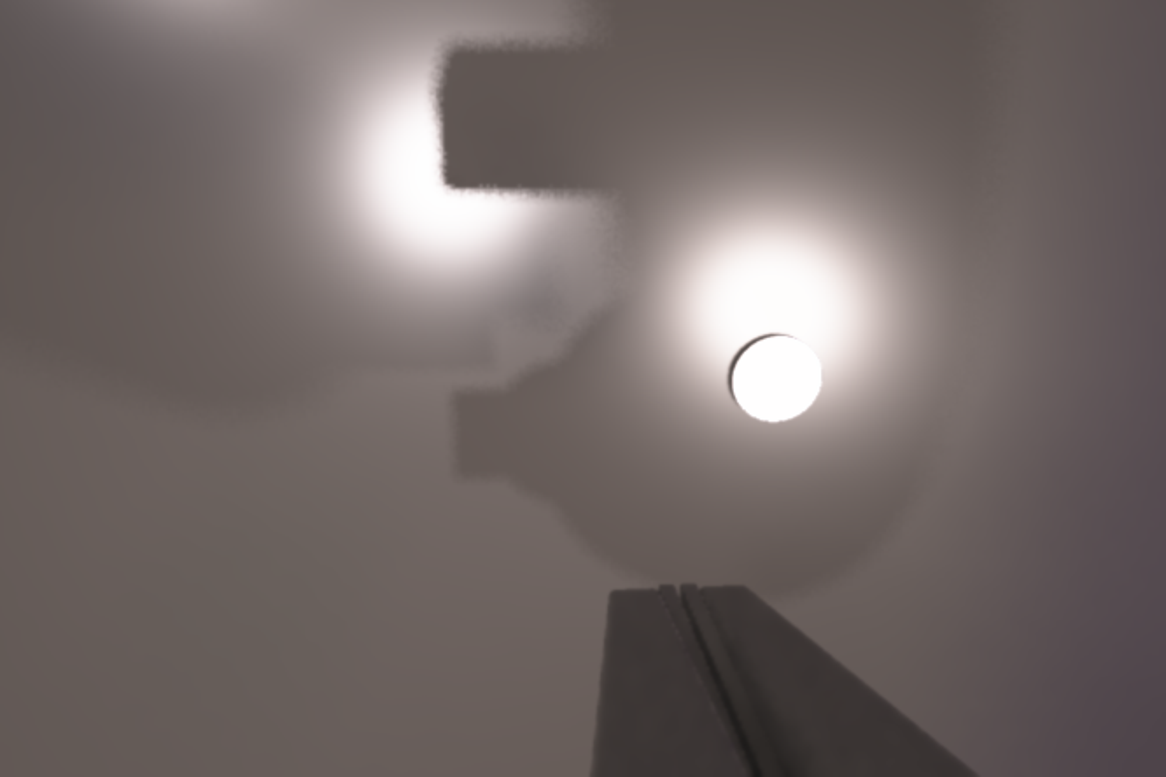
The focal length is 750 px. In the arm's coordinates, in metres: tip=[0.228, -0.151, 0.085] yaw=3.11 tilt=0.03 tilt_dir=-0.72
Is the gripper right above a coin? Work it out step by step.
Coin: at (776, 377)
Where the gripper would land: (599, 411)
Error right in the picture ≈ 0.040 m
Error up in the picture ≈ 0.007 m
Picture right, in the arm's axes = (cos(yaw), sin(yaw)) = (cos(3.11), sin(3.11)) = (-1.000, 0.032)
Picture up, in the arm's axes = (-sin(yaw), cos(yaw)) = (-0.032, -1.000)
Move = error right · picture right + error up · picture up = 0.040 · (-1.000, 0.032) + 0.007 · (-0.032, -1.000) = (-0.040, -0.006) m
Target = tip + move = (0.228, -0.151) + (-0.040, -0.006) = (0.188, -0.157) m
Distance to move = √((-0.040)² + (-0.006)²) = 0.040 m
Lined up (within 0.02 m)? 0.040 ≥ 0.02, so no
